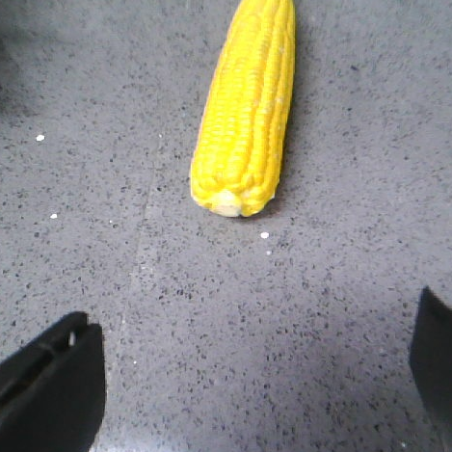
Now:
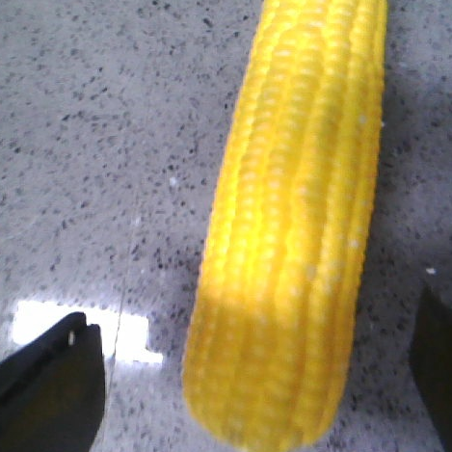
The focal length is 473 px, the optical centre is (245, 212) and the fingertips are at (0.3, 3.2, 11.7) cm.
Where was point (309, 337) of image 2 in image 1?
[255, 130]
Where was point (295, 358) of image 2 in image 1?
[249, 138]
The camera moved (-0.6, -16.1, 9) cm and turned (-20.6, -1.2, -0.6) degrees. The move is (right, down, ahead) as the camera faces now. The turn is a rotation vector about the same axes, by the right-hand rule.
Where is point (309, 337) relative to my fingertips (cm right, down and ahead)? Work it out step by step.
Same point in image 1: (255, 130)
Lens distortion: small
Corrected for the turn = (255, 130) rotated by (20.6, 1.2, 0.6) degrees = (269, -66)
Disparity in y = -66 - 337 = -403 px
Pixels from centre = -66 - 212 = -278 px
Depth = (focal length * move down - pixels from centre * move ahead) / disparity = (473 * (-16.1) - (-278) * 9) / (-403) = (-7615.3 - (-2502)) / (-403) = -5113.3 / (-403) = 12.7 cm
Right of the camera = (x - centre x) * depth / focal length = (309 - 245) * 12.7 / 473 = 1.7 cm
Down from the camera = (y - centre y) * depth / focal length = (337 - 212) * 12.7 / 473 = 3.4 cm
From the fingertips = (right, down, depth) - fingertips = (1.7, 3.4, 12.7) - (0.3, 3.2, 11.7) = (1.4, 0.2, 1.0) cm
Between the fingers? maybe
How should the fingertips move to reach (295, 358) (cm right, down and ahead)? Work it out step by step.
Same point in image 1: (249, 138)
Lens distortion: small
Corrected for the turn = (249, 138) rotated by (20.6, 1.2, 0.6) degrees = (262, -55)
Disparity in y = -55 - 358 = -413 px
Pixels from centre = -55 - 212 = -267 px
Depth = (focal length * move down - pixels from centre * move ahead) / disparity = (473 * (-16.1) - (-267) * 9) / (-413) = (-7615.3 - (-2403)) / (-413) = -5212.3 / (-413) = 12.6 cm
Right of the camera = (x - centre x) * depth / focal length = (295 - 245) * 12.6 / 473 = 1.3 cm
Down from the camera = (y - centre y) * depth / focal length = (358 - 212) * 12.6 / 473 = 3.9 cm
From the fingertips = (right, down, depth) - fingertips = (1.3, 3.9, 12.6) - (0.3, 3.2, 11.7) = (1.0, 0.7, 0.9) cm
Between the fingers? maybe
